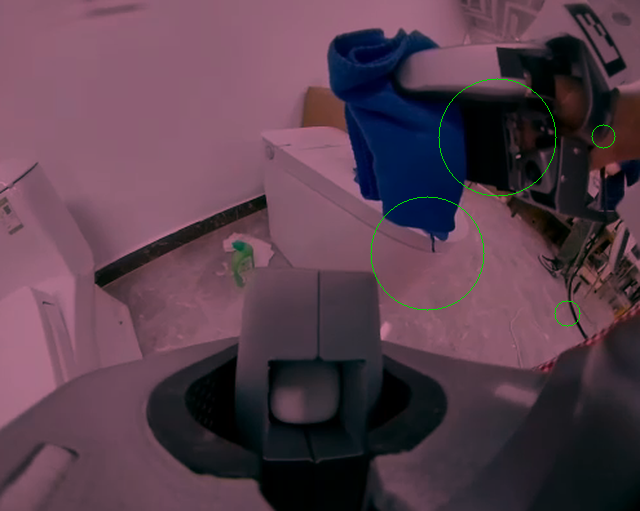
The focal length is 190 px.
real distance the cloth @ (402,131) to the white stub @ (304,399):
161 mm
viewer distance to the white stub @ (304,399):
78 mm
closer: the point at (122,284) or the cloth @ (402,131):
The cloth @ (402,131)
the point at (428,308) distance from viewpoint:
813 mm
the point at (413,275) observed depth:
497 mm
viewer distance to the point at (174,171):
566 mm
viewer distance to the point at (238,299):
695 mm
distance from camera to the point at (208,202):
770 mm
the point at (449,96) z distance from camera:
87 mm
